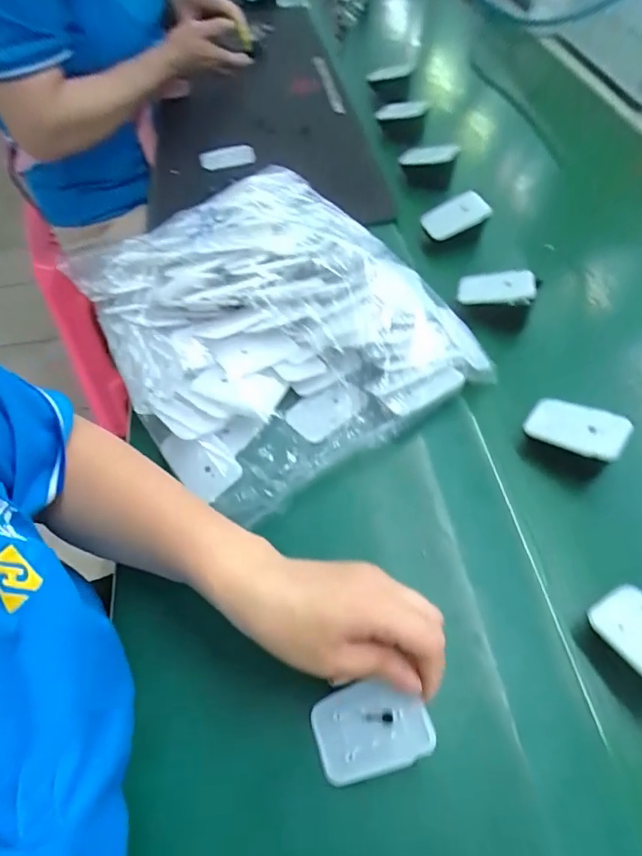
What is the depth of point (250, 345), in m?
0.400
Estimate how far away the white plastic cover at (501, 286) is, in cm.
47.6
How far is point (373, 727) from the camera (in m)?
0.278
